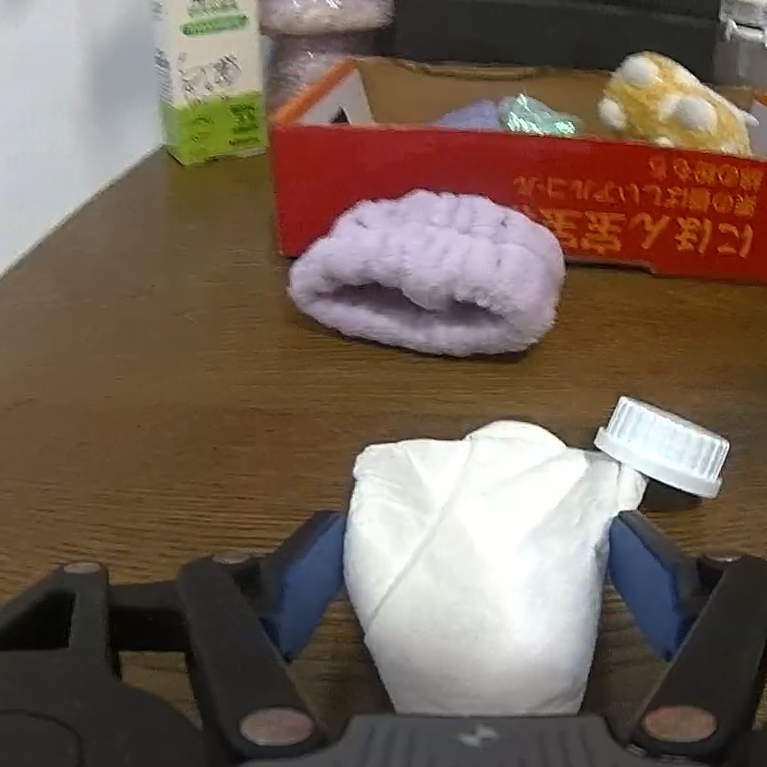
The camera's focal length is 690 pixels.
Would you mind estimating how wide the lilac headband at (430, 278) is? Answer in mm. Number only.
63
Estimate the physical length of the lilac headband at (430, 278) from the picture. Answer in mm. Number only.
98
Which lies at the greater depth: the white pouch at (476, 555) or the lilac headband at (430, 278)?
lilac headband
How far is it from the lilac headband at (430, 278) over to the white pouch at (476, 555)? Answer in mm. Number only.
127
